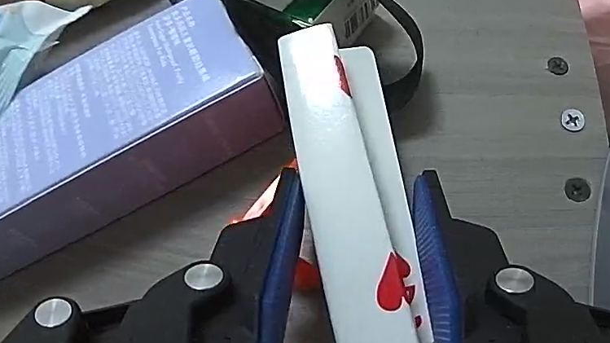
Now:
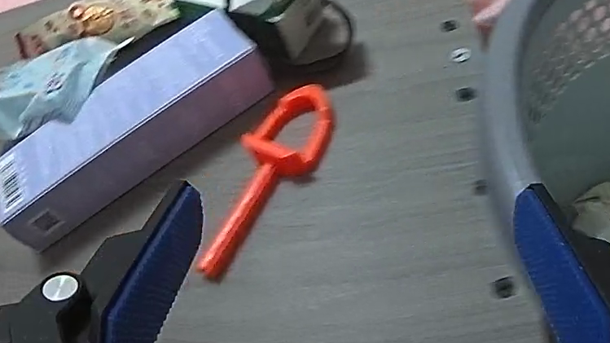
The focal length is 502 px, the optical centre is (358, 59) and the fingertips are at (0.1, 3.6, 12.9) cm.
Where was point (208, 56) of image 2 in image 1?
[186, 75]
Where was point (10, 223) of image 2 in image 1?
out of view
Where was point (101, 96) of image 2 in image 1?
[26, 109]
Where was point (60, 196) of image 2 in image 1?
out of view
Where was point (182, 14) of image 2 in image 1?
out of view
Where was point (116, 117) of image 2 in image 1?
[40, 156]
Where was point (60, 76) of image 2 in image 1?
out of view
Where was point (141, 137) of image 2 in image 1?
[74, 191]
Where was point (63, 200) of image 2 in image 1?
out of view
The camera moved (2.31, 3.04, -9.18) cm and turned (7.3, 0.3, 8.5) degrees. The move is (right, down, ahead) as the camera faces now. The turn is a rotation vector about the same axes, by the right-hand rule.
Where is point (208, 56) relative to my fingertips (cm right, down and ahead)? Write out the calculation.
Same point in image 1: (186, 75)
Lens distortion: small
With the camera's turn undone = (186, 75) rotated by (-7.3, -0.3, -8.5) degrees = (189, 166)
Parallax in y = 166 - 56 = 110 px
Pixels from centre = 166 - 59 = 107 px
Depth = (focal length · move down - pixels from centre · move ahead) / parallax = (502 · 3.04 - 107 · (-9.18)) / 110 = (1526.08 - (-982.26)) / 110 = 2508.34 / 110 = 22.8 cm
Right of the camera ≈ -7.1 cm
Down from the camera ≈ -0.1 cm
From the fingertips = (right, down, depth) - fingertips = (-7.1, -0.1, 22.8) - (0.1, 3.6, 12.9) = (-7.2, -3.7, 9.9) cm
Between the fingers? no
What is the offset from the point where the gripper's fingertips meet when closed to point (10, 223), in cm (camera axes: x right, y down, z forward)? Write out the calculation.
Same point in image 1: out of view, so can't triangulate
Depth ≈ 18.0 cm
Right of the camera ≈ -16.0 cm
Down from the camera ≈ 7.6 cm
From the fingertips = (right, down, depth) - fingertips = (-16.0, 7.6, 18.0) - (0.1, 3.6, 12.9) = (-16.1, 4.0, 5.1) cm
Between the fingers? no
